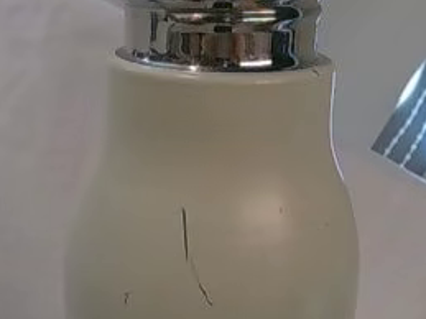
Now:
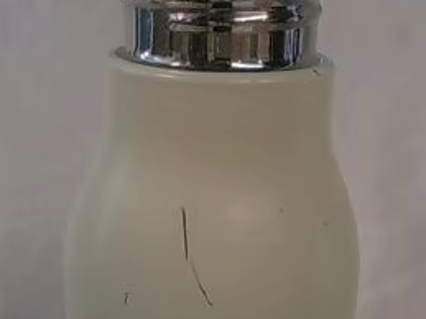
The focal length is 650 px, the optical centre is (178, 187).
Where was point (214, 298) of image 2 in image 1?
moved
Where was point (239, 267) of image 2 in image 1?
moved
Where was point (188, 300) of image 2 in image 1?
moved
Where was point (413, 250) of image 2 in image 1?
out of view
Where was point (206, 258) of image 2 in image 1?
moved
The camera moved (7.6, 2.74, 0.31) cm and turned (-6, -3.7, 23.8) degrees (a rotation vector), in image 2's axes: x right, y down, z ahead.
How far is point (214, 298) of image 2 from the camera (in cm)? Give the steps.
In image 1: it moved, so can't triangulate
Estimated depth ≈ 12.6 cm
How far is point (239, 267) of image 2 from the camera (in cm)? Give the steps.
In image 1: it moved, so can't triangulate
Estimated depth ≈ 12.5 cm
